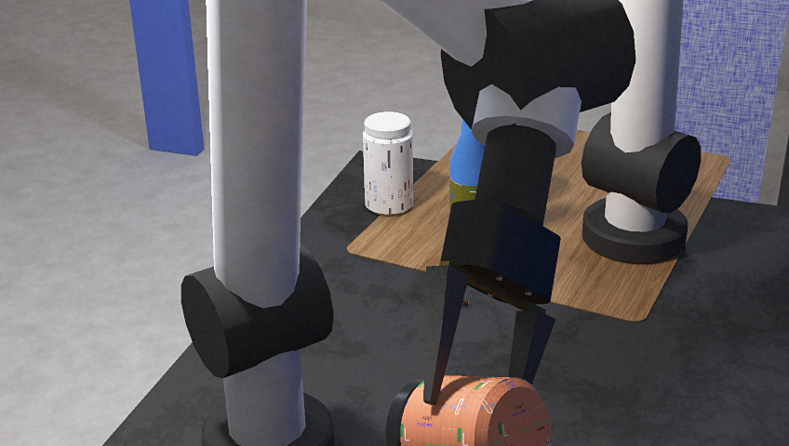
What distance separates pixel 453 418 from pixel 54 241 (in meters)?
2.293

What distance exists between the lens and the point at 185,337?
8.050 ft

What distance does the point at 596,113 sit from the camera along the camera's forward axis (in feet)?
11.516

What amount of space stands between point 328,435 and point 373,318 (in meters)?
0.269

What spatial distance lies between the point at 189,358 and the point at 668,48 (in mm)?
688

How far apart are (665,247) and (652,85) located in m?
0.227

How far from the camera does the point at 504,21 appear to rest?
2.654ft

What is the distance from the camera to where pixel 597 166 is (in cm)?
146.7

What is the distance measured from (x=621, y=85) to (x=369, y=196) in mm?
768

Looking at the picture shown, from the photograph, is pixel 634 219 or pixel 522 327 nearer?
pixel 522 327

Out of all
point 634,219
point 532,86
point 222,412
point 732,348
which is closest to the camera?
point 532,86

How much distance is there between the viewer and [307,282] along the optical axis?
1051mm

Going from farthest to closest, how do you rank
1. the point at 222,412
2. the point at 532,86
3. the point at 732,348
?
the point at 732,348 → the point at 222,412 → the point at 532,86

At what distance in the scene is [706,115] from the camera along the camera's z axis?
271.0 centimetres

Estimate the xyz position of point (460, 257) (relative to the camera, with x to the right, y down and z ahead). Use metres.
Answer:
(0.046, 0.025, 0.787)

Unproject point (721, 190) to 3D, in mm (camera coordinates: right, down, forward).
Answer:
(820, -80, 2787)

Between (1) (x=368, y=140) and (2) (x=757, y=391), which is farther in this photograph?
(1) (x=368, y=140)

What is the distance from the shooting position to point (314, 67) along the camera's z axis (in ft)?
12.835

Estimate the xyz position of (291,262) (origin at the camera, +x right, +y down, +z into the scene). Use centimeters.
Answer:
(-9.4, 3.6, 101.8)

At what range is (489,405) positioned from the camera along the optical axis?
2.406ft

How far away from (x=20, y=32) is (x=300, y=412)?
356.4 cm

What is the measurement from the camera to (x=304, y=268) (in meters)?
1.056

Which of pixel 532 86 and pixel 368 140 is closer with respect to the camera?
pixel 532 86
